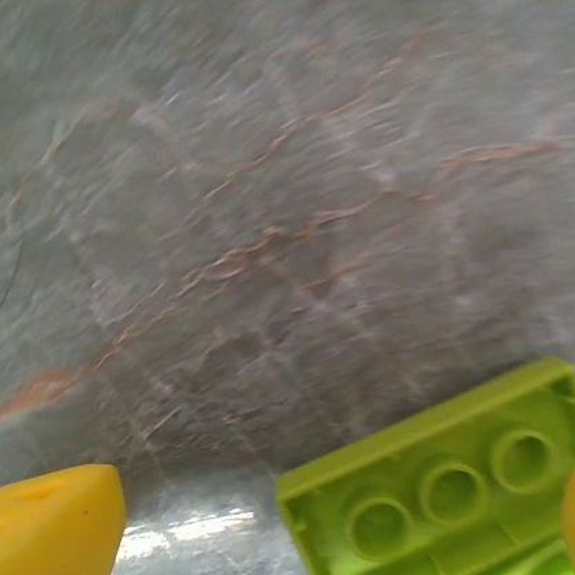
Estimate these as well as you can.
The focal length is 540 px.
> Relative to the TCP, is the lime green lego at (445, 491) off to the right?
yes
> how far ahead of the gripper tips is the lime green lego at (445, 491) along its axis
roughly 0.01m
